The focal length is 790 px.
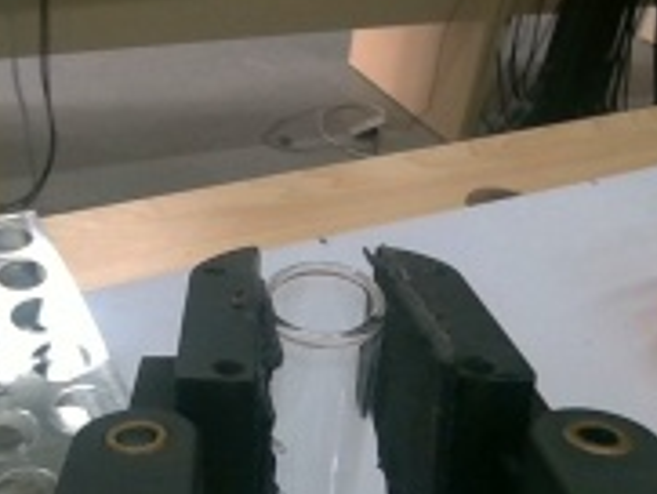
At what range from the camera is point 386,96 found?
2.269 m

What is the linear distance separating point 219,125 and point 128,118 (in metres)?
0.235

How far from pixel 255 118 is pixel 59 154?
533mm

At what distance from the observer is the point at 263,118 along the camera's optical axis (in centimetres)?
210.5

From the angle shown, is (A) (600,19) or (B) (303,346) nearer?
(B) (303,346)

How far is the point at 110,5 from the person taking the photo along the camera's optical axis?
4.758 ft

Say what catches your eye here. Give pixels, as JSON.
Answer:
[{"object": "glass tube", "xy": [313, 470]}]

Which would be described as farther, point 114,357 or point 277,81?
point 277,81

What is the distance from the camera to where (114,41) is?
1.493m

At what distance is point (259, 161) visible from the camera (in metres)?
1.899

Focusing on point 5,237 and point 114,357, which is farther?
point 114,357

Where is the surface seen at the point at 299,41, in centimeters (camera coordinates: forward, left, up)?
(257.2, 10.2, 65.0)

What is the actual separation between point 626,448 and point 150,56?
2441 mm

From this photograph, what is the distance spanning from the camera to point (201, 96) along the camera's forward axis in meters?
2.174

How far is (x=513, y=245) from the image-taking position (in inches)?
17.91

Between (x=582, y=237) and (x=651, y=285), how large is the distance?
0.157ft

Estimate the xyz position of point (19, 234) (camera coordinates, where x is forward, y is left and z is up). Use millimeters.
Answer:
(285, 116, 5)

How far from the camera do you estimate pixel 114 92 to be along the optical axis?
7.030 feet
